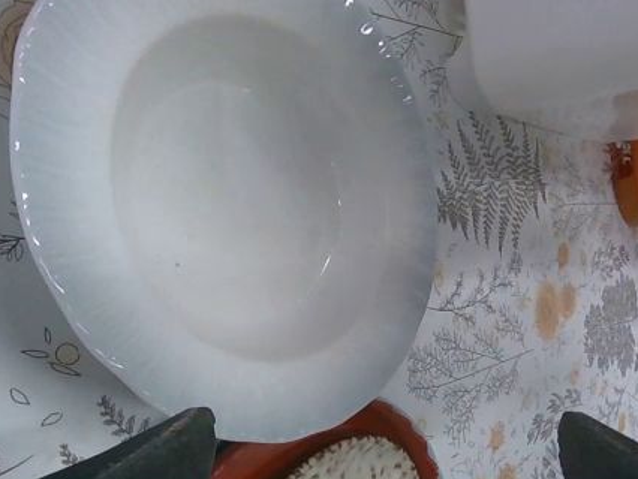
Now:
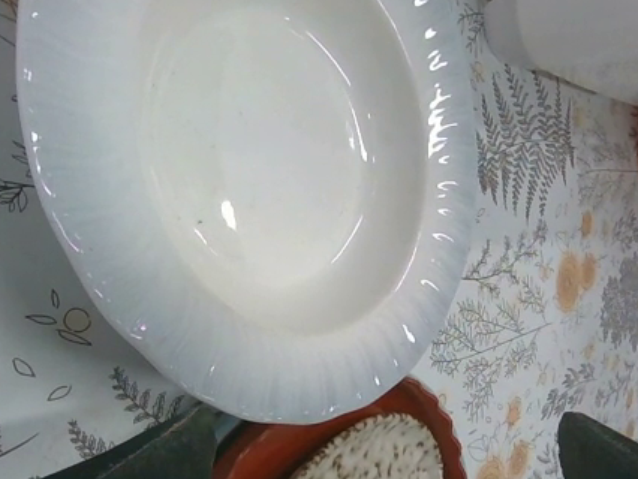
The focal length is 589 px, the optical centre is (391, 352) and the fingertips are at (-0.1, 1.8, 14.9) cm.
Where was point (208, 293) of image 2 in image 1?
[181, 326]
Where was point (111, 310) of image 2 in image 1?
[91, 341]
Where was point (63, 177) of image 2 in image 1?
[49, 229]
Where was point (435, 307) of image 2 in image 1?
[400, 332]
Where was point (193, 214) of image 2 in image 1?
[171, 258]
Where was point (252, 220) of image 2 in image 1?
[226, 262]
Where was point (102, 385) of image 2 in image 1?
[90, 412]
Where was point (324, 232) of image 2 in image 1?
[294, 270]
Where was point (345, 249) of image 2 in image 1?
[314, 284]
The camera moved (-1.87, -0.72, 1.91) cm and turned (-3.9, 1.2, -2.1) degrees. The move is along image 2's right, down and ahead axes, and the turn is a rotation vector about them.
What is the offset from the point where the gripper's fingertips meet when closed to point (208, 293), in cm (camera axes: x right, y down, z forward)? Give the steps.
In image 1: (181, 326)
Lens distortion: small
Without the rotation = (181, 326) rotated by (3.9, -1.2, 2.1) degrees = (168, 277)
Shift in x = 168 - 208 = -40 px
Pixels from centre = 168 - 391 = -223 px
Depth = (focal length · move right - pixels from centre · move ahead) / shift = (589 · (-1.87) - (-223) · 1.91) / (-40) = (-1101.43 - (-425.93)) / (-40) = -675.5 / (-40) = 16.9 cm
Right of the camera = (x - centre x) · depth / focal length = (208 - 391) · 16.9 / 589 = -5.3 cm
Down from the camera = (y - centre y) · depth / focal length = (293 - 352) · 16.9 / 589 = -1.7 cm
From the fingertips = (right, down, depth) - fingertips = (-5.3, -1.7, 16.9) - (-0.1, 1.8, 14.9) = (-5.2, -3.5, 2.0) cm
Would the fingertips close on that exact spot? no
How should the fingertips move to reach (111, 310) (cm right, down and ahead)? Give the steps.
In image 1: (91, 341)
Lens distortion: small
Without the rotation = (91, 341) rotated by (3.9, -1.2, 2.1) degrees = (75, 289)
Shift in x = 75 - 111 = -36 px
Pixels from centre = 75 - 391 = -316 px
Depth = (focal length · move right - pixels from centre · move ahead) / shift = (589 · (-1.87) - (-316) · 1.91) / (-36) = (-1101.43 - (-603.56)) / (-36) = -497.87 / (-36) = 13.8 cm
Right of the camera = (x - centre x) · depth / focal length = (111 - 391) · 13.8 / 589 = -6.6 cm
Down from the camera = (y - centre y) · depth / focal length = (310 - 352) · 13.8 / 589 = -1.0 cm
From the fingertips = (right, down, depth) - fingertips = (-6.6, -1.0, 13.8) - (-0.1, 1.8, 14.9) = (-6.5, -2.8, -1.1) cm
Would the fingertips close on that exact spot? no
